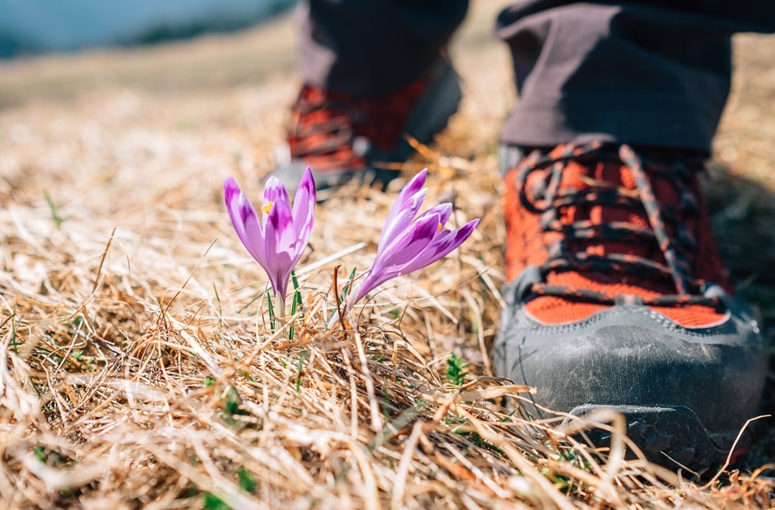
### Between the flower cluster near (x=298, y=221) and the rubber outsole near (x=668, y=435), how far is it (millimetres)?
168 millimetres

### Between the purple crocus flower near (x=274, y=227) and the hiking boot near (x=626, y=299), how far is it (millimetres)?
163 millimetres

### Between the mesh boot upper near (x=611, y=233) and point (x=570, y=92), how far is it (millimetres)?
86 millimetres

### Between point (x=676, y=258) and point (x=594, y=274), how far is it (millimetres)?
37 millimetres

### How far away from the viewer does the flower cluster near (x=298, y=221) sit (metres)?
0.344 metres

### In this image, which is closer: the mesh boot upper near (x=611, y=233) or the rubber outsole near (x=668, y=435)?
the rubber outsole

